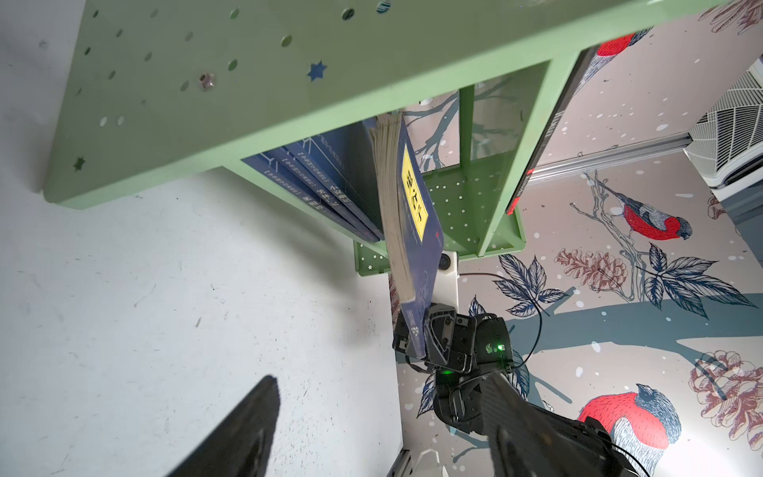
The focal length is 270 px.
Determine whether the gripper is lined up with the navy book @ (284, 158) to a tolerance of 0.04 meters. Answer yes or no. no
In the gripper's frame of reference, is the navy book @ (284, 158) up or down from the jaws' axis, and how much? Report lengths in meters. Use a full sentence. The gripper's vertical error to the navy book @ (284, 158), expressed in its own frame, is 0.057 meters up.
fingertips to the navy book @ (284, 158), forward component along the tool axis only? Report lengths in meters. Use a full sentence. Along the gripper's pointing direction, the navy book @ (284, 158) lies ahead of the fingertips by 0.085 meters.
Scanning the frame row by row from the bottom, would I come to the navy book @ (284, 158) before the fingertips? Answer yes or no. No.
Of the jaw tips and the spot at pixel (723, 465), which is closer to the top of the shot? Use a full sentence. The jaw tips are closer to the top edge than the spot at pixel (723, 465).
